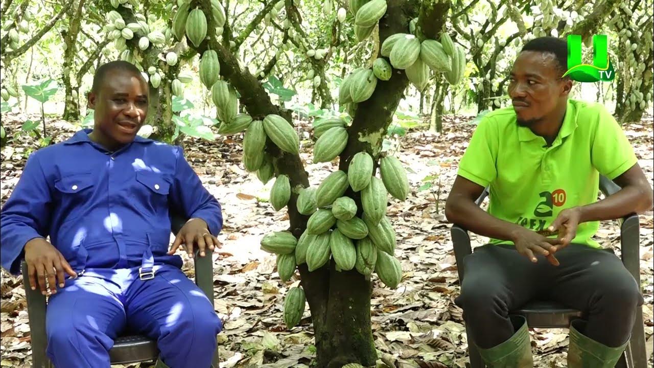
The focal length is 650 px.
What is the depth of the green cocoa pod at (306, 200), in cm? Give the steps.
Opposite edges: (308, 187), (307, 215)
True span ~ 9.0 cm
Apparent span = sqrt((308 - 307)**2 + (215 - 187)**2) = 28 px
Depth = focal length * true span / apparent span = 650 * 9.0 / 28 = 208.9 cm
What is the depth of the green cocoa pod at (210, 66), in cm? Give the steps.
Opposite edges: (209, 50), (209, 88)
True span ~ 11.7 cm
Apparent span = 88 - 50 = 38 px
Depth = focal length * true span / apparent span = 650 * 11.7 / 38 = 200.1 cm
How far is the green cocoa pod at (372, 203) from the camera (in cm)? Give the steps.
Opposite edges: (374, 176), (374, 225)
True span ~ 14.3 cm
Apparent span = 225 - 176 = 49 px
Depth = focal length * true span / apparent span = 650 * 14.3 / 49 = 189.7 cm
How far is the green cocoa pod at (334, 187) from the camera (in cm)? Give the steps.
Opposite edges: (316, 204), (346, 174)
True span ~ 12.9 cm
Apparent span = sqrt((346 - 316)**2 + (204 - 174)**2) = 42 px
Depth = focal length * true span / apparent span = 650 * 12.9 / 42 = 199.6 cm
